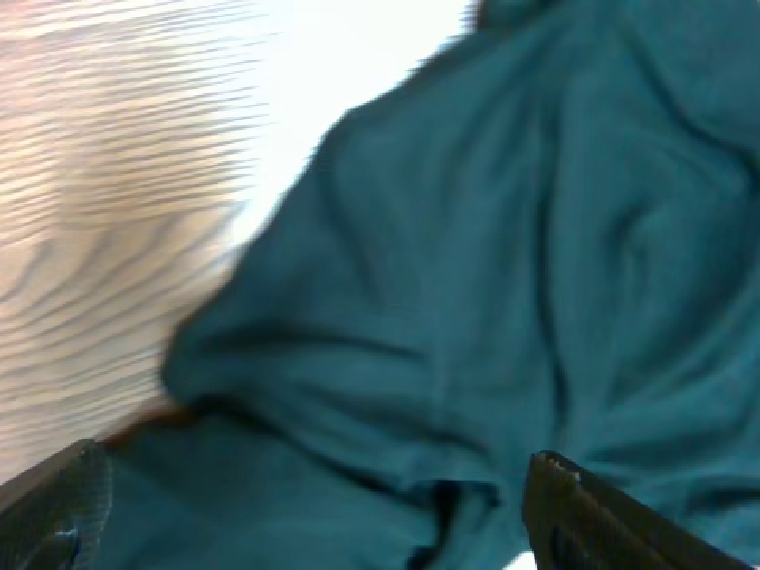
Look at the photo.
How far in front of the tool tip does the fabric at (507, 293) sit along the gripper's axis, ignoring sideways offset?
Answer:
Approximately 0.164 metres
gripper has to go right for the fabric at (507, 293)?
Answer:
Yes
